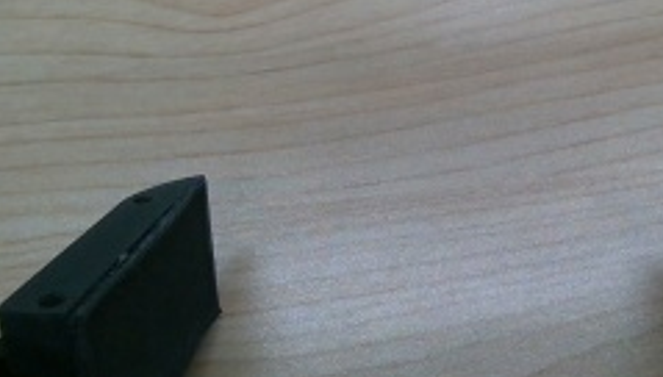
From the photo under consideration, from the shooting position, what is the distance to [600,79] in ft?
0.38

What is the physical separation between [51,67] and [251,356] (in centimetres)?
7.6

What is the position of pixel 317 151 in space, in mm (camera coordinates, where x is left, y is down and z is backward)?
(2, -7, -117)

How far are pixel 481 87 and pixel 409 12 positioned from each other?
0.03m

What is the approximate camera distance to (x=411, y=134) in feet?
0.38

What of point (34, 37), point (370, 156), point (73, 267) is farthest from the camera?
point (34, 37)

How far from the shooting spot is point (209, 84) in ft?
0.41

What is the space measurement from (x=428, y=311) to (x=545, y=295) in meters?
0.02

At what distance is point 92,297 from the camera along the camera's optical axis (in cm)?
6.6

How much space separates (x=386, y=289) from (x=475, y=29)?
0.06 metres

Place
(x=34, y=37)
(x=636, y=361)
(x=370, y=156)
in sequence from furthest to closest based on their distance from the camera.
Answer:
(x=34, y=37) > (x=370, y=156) > (x=636, y=361)

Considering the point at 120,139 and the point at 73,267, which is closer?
the point at 73,267

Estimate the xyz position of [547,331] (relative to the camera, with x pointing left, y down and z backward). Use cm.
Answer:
(-3.6, 2.4, -9.6)

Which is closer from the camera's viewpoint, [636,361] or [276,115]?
[636,361]

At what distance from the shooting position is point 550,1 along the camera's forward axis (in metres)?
0.13

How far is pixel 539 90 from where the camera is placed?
4.63 inches

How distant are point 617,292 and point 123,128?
97mm

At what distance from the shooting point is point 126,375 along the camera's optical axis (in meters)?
0.07

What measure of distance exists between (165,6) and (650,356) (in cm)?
11.9

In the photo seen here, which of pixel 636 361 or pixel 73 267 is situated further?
pixel 636 361

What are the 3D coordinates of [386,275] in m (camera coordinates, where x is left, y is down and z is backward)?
(-0.010, 0.015, -0.104)

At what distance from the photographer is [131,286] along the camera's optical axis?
71 mm

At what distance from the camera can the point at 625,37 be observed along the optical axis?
0.12 m
